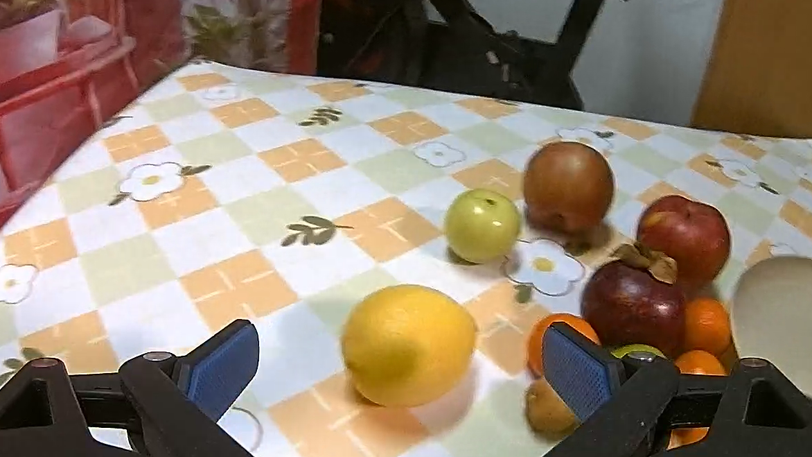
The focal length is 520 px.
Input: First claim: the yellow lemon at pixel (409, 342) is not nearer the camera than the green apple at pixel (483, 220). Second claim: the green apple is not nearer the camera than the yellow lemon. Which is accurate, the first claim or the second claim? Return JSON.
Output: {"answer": "the second claim"}
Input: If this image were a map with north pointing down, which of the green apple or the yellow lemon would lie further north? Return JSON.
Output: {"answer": "the yellow lemon"}
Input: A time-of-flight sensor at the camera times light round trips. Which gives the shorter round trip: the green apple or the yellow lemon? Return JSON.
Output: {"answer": "the yellow lemon"}
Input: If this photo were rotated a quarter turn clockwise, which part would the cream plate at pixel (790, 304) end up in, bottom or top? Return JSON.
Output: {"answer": "bottom"}
